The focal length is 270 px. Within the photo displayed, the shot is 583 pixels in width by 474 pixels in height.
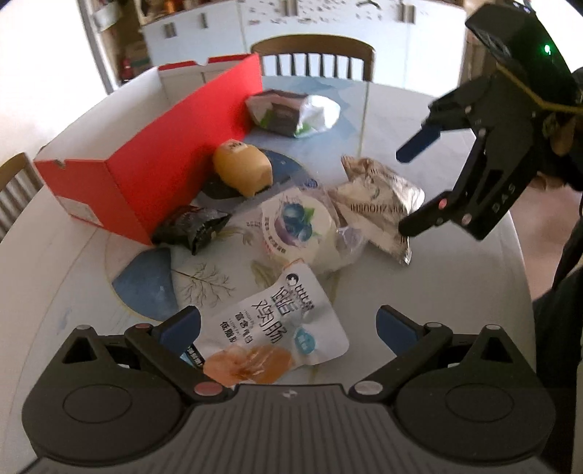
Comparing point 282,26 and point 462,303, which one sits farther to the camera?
point 282,26

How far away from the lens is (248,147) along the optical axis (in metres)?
0.263

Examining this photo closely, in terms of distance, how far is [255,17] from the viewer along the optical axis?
1.521 m

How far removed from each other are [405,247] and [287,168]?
0.537ft

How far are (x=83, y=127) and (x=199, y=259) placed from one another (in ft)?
0.947

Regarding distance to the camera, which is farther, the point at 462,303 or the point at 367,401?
the point at 462,303

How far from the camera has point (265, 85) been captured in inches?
19.66

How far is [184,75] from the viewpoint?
1.235 ft

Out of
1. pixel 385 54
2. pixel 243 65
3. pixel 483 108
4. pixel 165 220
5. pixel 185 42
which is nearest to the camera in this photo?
pixel 483 108

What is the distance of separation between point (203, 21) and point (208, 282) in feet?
7.787

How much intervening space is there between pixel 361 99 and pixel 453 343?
45.8 centimetres

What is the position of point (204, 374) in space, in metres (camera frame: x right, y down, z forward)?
(-0.023, 0.036, 0.065)

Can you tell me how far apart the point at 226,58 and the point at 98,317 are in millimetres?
381

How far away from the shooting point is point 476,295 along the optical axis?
0.189m

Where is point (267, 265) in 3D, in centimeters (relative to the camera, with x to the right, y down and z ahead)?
(-1.7, 1.9, 22.9)

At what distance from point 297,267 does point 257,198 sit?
118 mm

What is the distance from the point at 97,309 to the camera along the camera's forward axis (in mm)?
212

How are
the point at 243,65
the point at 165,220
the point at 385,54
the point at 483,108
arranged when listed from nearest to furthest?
1. the point at 483,108
2. the point at 165,220
3. the point at 243,65
4. the point at 385,54

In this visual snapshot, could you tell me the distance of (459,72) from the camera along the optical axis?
4.674 ft

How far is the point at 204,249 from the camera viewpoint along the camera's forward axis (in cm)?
24.5

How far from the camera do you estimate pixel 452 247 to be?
0.726 ft

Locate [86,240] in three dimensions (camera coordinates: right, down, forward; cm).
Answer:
(-25.1, -0.3, 27.2)

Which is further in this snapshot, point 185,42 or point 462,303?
point 185,42
